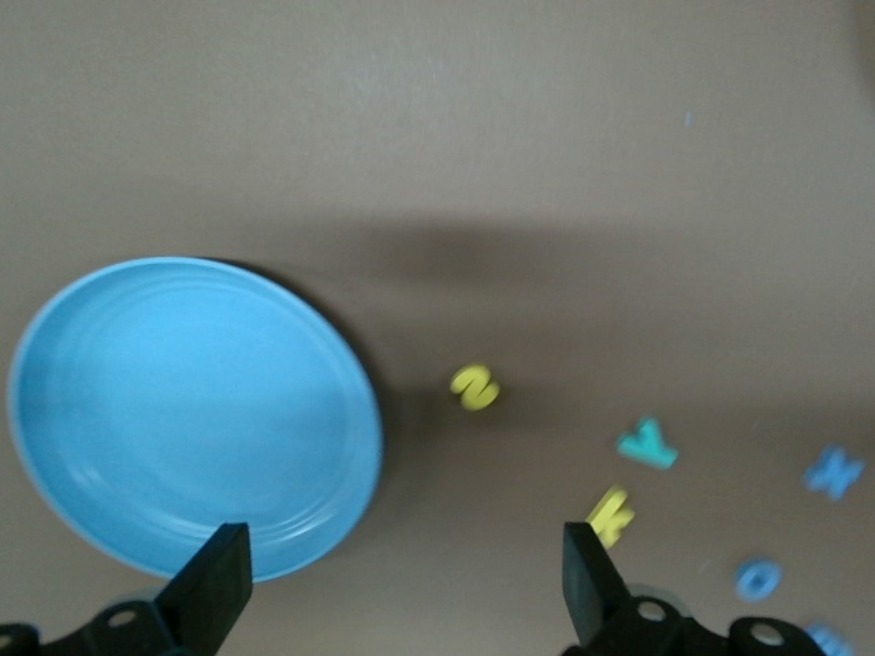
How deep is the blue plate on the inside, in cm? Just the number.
1.6
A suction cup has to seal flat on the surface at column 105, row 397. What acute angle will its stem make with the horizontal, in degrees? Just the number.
81
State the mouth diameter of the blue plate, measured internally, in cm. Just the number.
18.7
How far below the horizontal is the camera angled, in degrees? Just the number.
74
